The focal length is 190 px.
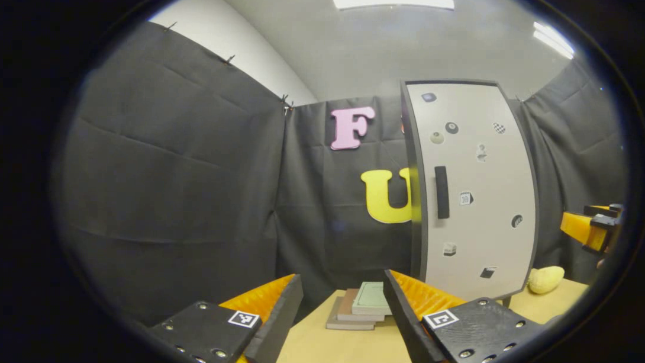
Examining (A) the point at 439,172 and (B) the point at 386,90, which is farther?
(B) the point at 386,90

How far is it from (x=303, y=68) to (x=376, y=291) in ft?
9.556

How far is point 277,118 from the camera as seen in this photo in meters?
1.274

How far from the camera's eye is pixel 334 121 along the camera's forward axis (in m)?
1.227

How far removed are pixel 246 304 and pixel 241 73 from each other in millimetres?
1304

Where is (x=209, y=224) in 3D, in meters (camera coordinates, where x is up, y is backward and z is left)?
(-0.214, -0.713, 0.504)

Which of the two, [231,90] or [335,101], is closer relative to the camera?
[231,90]

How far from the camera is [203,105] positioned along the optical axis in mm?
713

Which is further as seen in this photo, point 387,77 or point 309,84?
point 309,84

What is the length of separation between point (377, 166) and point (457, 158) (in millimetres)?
626

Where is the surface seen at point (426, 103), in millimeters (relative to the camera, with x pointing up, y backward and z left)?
(283, -488, -323)

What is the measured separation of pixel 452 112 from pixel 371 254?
835mm

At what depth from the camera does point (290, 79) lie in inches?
86.76

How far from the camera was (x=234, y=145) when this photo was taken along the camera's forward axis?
0.910 meters

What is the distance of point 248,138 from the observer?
3.317ft

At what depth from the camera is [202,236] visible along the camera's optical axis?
66.4 cm

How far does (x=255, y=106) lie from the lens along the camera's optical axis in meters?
1.070
